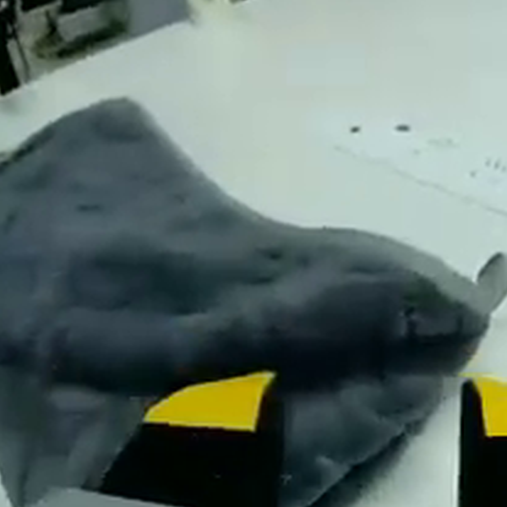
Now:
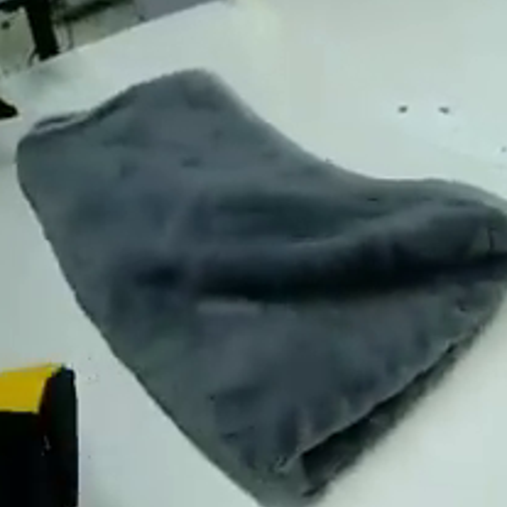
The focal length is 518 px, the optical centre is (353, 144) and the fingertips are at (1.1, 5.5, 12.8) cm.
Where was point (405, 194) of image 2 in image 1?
[308, 252]
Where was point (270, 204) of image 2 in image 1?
[149, 263]
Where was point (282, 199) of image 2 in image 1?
[161, 258]
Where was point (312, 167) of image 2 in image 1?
[217, 212]
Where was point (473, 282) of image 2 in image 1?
[395, 377]
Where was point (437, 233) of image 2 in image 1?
[331, 313]
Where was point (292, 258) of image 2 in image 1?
[145, 341]
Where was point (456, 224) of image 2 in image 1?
[360, 299]
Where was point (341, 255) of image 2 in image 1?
[202, 341]
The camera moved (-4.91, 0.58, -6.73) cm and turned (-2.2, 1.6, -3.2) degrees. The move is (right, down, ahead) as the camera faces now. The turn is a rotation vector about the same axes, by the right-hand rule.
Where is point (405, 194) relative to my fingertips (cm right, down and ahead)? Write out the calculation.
Match in image 1: (308, 252)
Lens distortion: small
Without the rotation = (308, 252) rotated by (2.2, -1.6, 3.2) degrees = (288, 229)
Parallax in x = 288 - 405 = -117 px
Pixels from centre = 288 - 353 = -65 px
Depth = (focal length * move right - pixels from centre * move ahead) / parallax = (518 * (-4.91) - (-65) * (-6.73)) / (-117) = (-2543.38 - 437.45) / (-117) = -2980.83 / (-117) = 25.5 cm
Right of the camera = (x - centre x) * depth / focal length = (405 - 353) * 25.5 / 518 = 2.6 cm
Down from the camera = (y - centre y) * depth / focal length = (194 - 144) * 25.5 / 518 = 2.5 cm
From the fingertips = (right, down, depth) - fingertips = (2.6, 2.5, 25.5) - (1.1, 5.5, 12.8) = (1.5, -3.0, 12.7) cm
Between the fingers? no
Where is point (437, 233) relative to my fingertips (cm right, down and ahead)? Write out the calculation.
Match in image 1: (331, 313)
Lens distortion: small
Without the rotation = (331, 313) rotated by (2.2, -1.6, 3.2) degrees = (308, 290)
Parallax in x = 308 - 437 = -129 px
Pixels from centre = 308 - 353 = -45 px
Depth = (focal length * move right - pixels from centre * move ahead) / parallax = (518 * (-4.91) - (-45) * (-6.73)) / (-129) = (-2543.38 - 302.85) / (-129) = -2846.23 / (-129) = 22.1 cm
Right of the camera = (x - centre x) * depth / focal length = (437 - 353) * 22.1 / 518 = 3.6 cm
Down from the camera = (y - centre y) * depth / focal length = (233 - 144) * 22.1 / 518 = 3.8 cm
From the fingertips = (right, down, depth) - fingertips = (3.6, 3.8, 22.1) - (1.1, 5.5, 12.8) = (2.5, -1.7, 9.3) cm
Between the fingers? no
